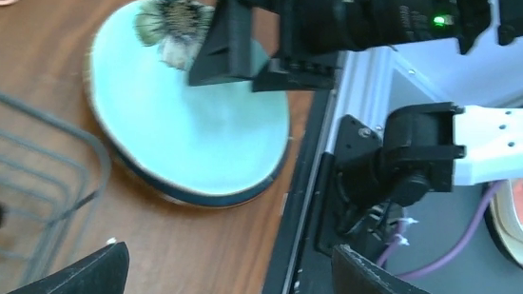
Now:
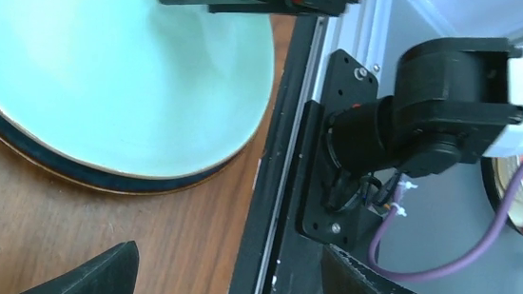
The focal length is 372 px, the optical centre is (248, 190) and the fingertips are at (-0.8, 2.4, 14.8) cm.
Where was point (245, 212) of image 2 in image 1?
[275, 232]
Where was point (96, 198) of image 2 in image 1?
[174, 210]
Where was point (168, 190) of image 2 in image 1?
[222, 205]
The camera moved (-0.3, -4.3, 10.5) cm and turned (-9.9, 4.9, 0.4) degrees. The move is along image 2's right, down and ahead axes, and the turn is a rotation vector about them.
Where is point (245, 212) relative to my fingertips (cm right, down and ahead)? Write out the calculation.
In image 1: (275, 232)
Lens distortion: small
Without the rotation = (275, 232) rotated by (9.9, -4.9, -0.4) degrees = (243, 167)
Shift in y = 167 - 212 = -45 px
Pixels from centre = 167 - 190 = -23 px
Depth = (focal length * move down - pixels from centre * move ahead) / shift = (372 * (-4.3) - (-23) * 10.5) / (-45) = (-1599.6 - (-241.5)) / (-45) = -1358.1 / (-45) = 30.2 cm
Right of the camera = (x - centre x) * depth / focal length = (245 - 248) * 30.2 / 372 = -0.2 cm
Down from the camera = (y - centre y) * depth / focal length = (212 - 190) * 30.2 / 372 = 1.8 cm
From the fingertips = (right, down, depth) - fingertips = (-0.2, 1.8, 30.2) - (-0.8, 2.4, 14.8) = (0.6, -0.6, 15.4) cm
Would the fingertips close on that exact spot? no
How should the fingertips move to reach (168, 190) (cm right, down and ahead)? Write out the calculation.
In image 1: (222, 205)
Lens distortion: small
Without the rotation = (222, 205) rotated by (9.9, -4.9, -0.4) degrees = (189, 141)
Shift in y = 141 - 190 = -49 px
Pixels from centre = 141 - 190 = -49 px
Depth = (focal length * move down - pixels from centre * move ahead) / shift = (372 * (-4.3) - (-49) * 10.5) / (-49) = (-1599.6 - (-514.5)) / (-49) = -1085.1 / (-49) = 22.1 cm
Right of the camera = (x - centre x) * depth / focal length = (168 - 248) * 22.1 / 372 = -4.8 cm
Down from the camera = (y - centre y) * depth / focal length = (190 - 190) * 22.1 / 372 = 0.0 cm
From the fingertips = (right, down, depth) - fingertips = (-4.8, 0.0, 22.1) - (-0.8, 2.4, 14.8) = (-4.0, -2.4, 7.3) cm
Would the fingertips close on that exact spot? no
